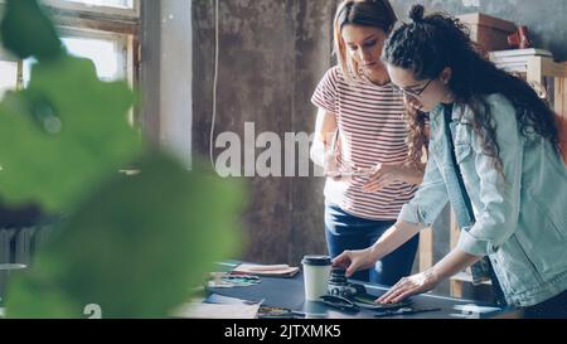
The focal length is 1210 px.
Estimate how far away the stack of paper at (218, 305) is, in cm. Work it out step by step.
Edges: (179, 307), (259, 307)
Real size ≈ 21.9 cm
Apparent size = 259 − 179 = 80 px
Depth = focal length × real size / apparent size = 1210 × 21.9 / 80 = 331.2 cm
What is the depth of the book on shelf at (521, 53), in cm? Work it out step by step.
Edges: (489, 52), (551, 52)
Real size ≈ 24.6 cm
Apparent size = 551 − 489 = 62 px
Depth = focal length × real size / apparent size = 1210 × 24.6 / 62 = 480.1 cm
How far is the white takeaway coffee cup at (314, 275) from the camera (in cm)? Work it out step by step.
Edges: (314, 255), (318, 301)
Real size ≈ 13.2 cm
Apparent size = √((318 − 314)² + (301 − 255)²) = 46 px
Depth = focal length × real size / apparent size = 1210 × 13.2 / 46 = 347.2 cm
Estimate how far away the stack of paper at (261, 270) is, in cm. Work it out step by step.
Edges: (232, 269), (298, 271)
Real size ≈ 21.1 cm
Apparent size = √((298 − 232)² + (271 − 269)²) = 66 px
Depth = focal length × real size / apparent size = 1210 × 21.1 / 66 = 386.8 cm
